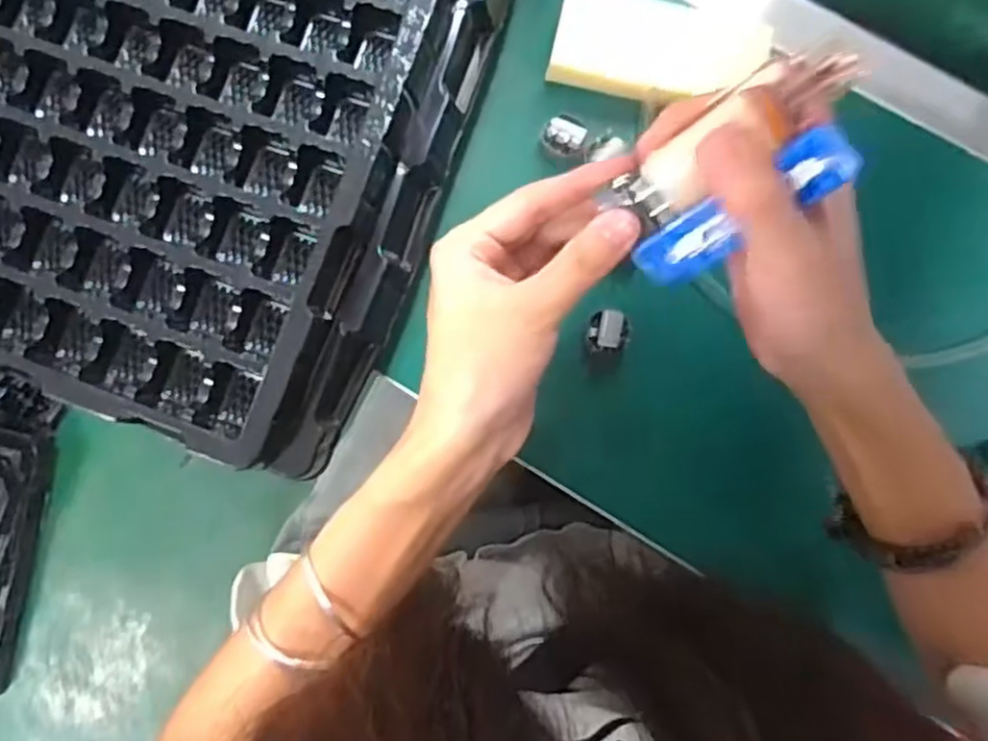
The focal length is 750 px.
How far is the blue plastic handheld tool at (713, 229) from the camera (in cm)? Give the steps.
Edge pixels: (640, 272), (849, 142)
True span across the line of sight ≈ 9.0 cm
Span in pixels = √((849 - 640)² + (272 - 142)²) = 246 px
Depth = focal length · true span / span in pixels = 750 · 9.0 / 246 = 27.4 cm
